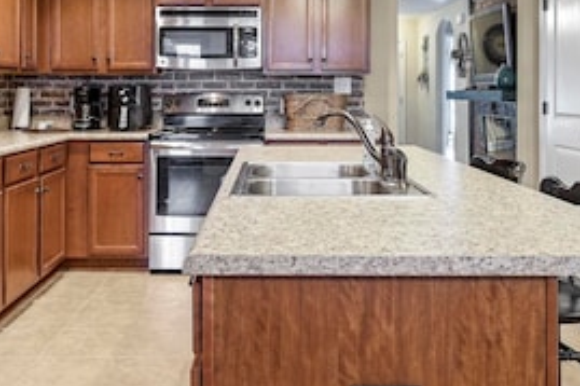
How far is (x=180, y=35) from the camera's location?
13.5ft

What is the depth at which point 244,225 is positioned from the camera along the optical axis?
4.18ft

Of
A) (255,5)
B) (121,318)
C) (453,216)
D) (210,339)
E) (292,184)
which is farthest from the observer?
(255,5)

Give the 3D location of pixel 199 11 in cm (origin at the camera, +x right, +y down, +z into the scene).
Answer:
(-63, -125, 408)

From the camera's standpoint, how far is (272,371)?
3.72ft

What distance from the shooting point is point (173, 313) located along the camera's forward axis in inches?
133

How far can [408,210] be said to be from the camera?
1.45 metres

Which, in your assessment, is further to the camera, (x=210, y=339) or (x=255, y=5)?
(x=255, y=5)

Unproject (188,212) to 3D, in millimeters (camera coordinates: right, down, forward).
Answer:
(-662, 103, 4027)

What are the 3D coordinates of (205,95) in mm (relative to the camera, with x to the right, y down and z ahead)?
(-633, -735, 4512)

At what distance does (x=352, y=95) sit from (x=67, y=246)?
7.43 ft

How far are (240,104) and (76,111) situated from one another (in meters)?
1.20

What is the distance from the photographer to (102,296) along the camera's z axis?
11.9 ft

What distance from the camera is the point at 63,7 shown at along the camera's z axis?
415cm

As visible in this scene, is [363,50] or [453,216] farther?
[363,50]

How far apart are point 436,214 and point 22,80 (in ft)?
13.0

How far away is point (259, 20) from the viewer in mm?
4111

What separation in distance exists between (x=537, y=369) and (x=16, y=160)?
276 centimetres

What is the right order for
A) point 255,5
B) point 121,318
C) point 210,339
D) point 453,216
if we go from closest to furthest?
point 210,339
point 453,216
point 121,318
point 255,5

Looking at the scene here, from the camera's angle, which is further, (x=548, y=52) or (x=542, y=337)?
(x=548, y=52)

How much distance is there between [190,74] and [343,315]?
3.66 metres

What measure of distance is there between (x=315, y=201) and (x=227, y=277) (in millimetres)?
480

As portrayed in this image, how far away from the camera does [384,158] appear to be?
201cm
